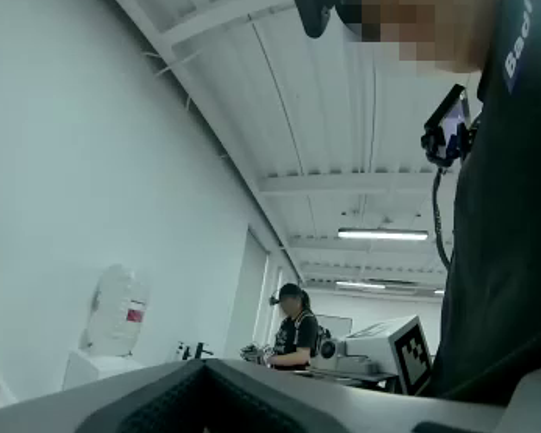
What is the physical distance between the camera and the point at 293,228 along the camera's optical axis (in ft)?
12.453

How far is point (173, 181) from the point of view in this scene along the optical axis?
1.616 metres

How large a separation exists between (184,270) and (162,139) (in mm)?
987

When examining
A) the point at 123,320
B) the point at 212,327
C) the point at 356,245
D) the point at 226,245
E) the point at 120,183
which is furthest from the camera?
the point at 356,245

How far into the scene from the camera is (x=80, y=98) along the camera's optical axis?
2.996 ft

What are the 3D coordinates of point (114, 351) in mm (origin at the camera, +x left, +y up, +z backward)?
(702, -634, -823)

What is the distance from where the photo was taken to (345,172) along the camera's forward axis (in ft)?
8.698

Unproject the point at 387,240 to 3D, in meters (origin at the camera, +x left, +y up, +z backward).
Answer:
(-1.717, -0.317, -3.459)

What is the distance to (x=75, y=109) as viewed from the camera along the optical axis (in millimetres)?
889

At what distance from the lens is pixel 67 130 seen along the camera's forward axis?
84.7cm

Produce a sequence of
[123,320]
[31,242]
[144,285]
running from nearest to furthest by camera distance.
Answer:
[31,242] < [123,320] < [144,285]

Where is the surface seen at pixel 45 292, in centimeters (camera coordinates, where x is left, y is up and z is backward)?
(94.8, -31.0, -67.8)

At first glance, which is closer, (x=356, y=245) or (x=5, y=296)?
(x=5, y=296)

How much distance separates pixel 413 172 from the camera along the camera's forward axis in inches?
97.10

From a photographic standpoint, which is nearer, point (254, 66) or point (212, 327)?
point (254, 66)

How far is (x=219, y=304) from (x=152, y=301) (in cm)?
91.0

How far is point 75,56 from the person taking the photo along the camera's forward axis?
2.855ft

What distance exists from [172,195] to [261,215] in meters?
1.854

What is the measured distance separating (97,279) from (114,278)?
0.128 m

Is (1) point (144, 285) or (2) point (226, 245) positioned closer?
(1) point (144, 285)

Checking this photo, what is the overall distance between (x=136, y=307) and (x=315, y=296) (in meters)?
3.938

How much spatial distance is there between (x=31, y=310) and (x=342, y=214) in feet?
10.976

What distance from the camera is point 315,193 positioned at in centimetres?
274.3
